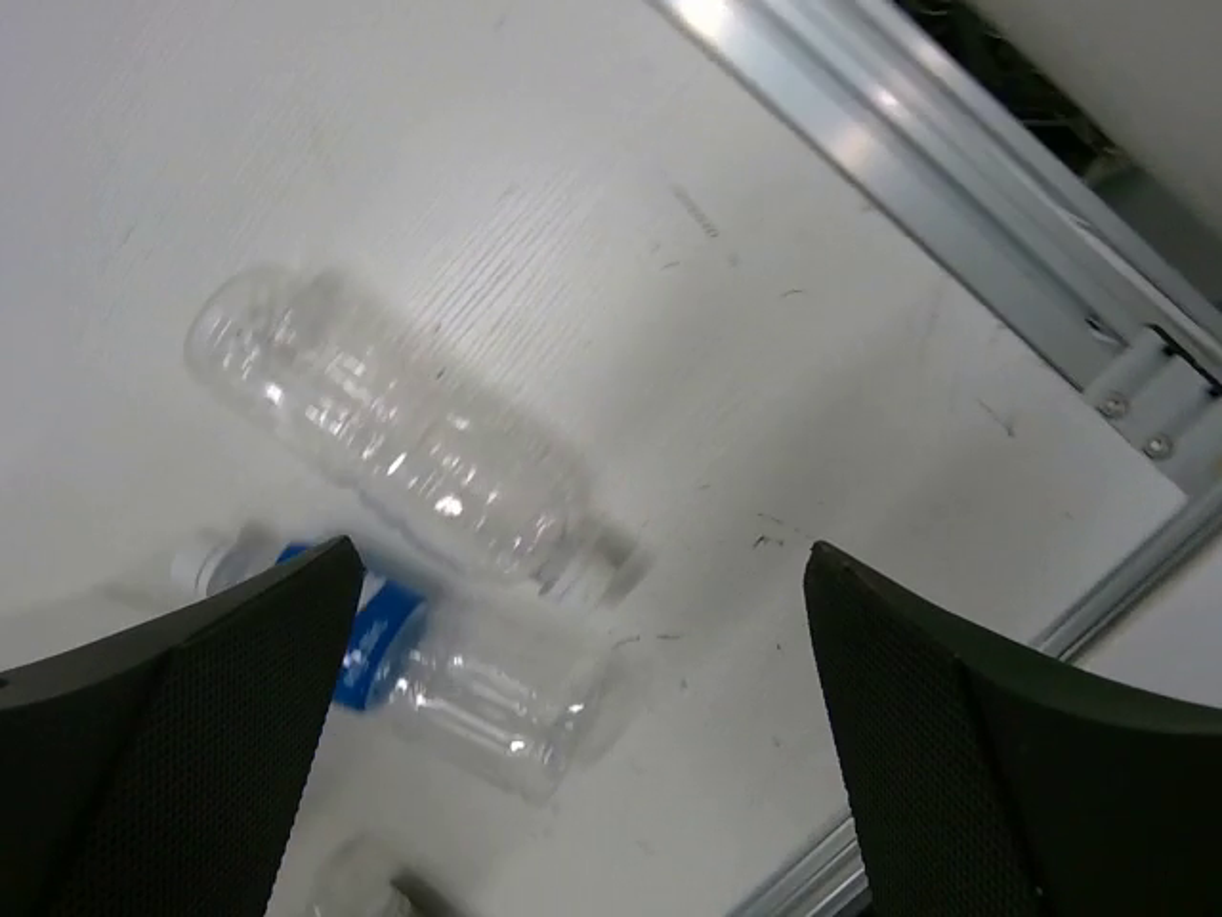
Input: How wide is the bottle at pixel (302, 352), so I know how far to open the claw? A rough figure will do. Reply in plain English.
Output: Best guess: 3 inches.
Input: What depth would a depth sensor at the camera report for the bottle at pixel (302, 352)? A rough figure will do. Reply in plain English.
Output: Somewhere near 15 inches.
Input: The bottle at pixel (302, 352) — how long is it? A rough figure will do. Reply in plain English.
Output: About 10 inches.
